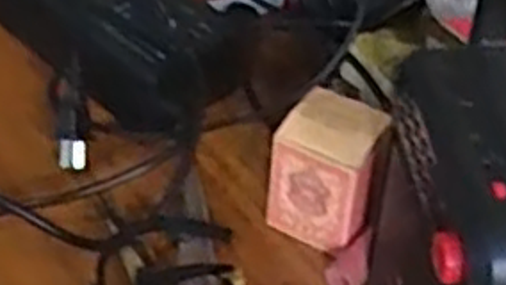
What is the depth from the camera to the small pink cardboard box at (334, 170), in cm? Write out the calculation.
Edge pixels: (341, 94), (302, 244)
Real span across the view ≈ 8.7 cm
Apparent span = √((341 - 302)² + (244 - 94)²) = 155 px
Focal length ≈ 1000 px
Depth = focal length · real span / apparent span = 1000 · 8.7 / 155 = 56.1 cm
